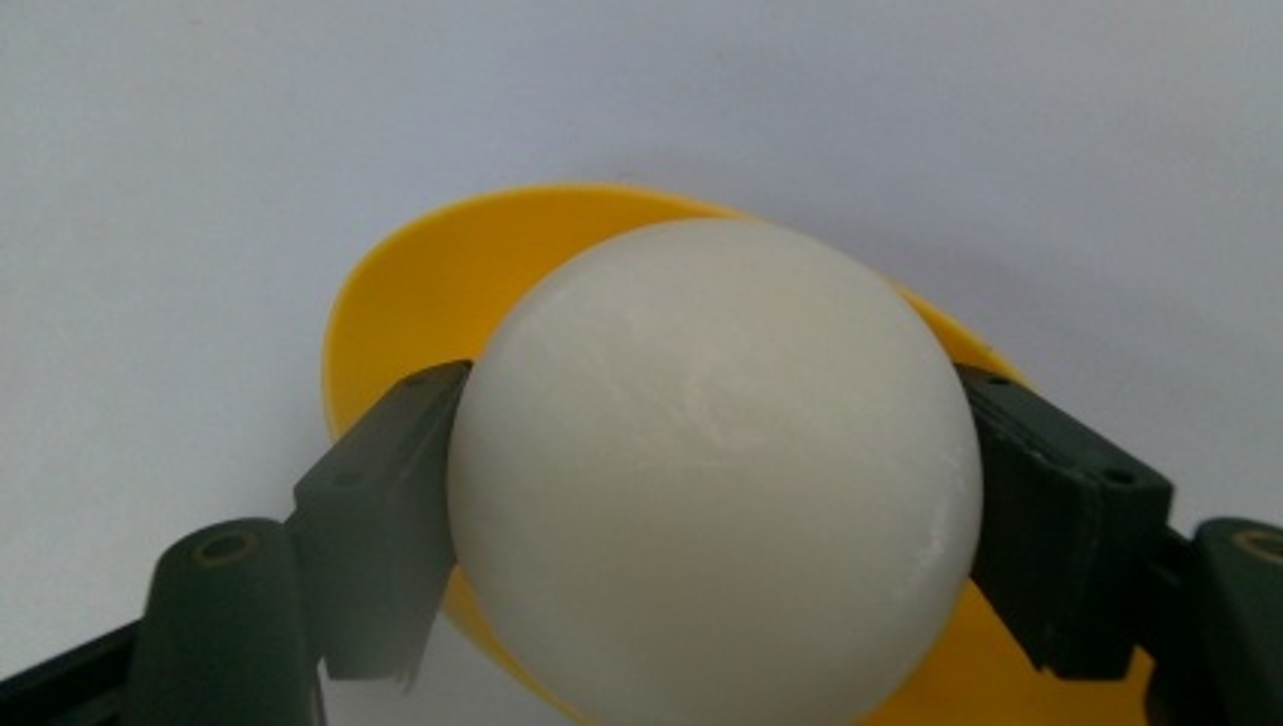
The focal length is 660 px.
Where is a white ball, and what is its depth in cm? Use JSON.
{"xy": [715, 458], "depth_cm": 6.6}
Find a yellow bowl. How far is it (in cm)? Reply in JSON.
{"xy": [434, 288], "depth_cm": 11.9}
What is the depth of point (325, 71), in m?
0.193
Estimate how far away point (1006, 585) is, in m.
0.076
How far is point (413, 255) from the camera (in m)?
0.115
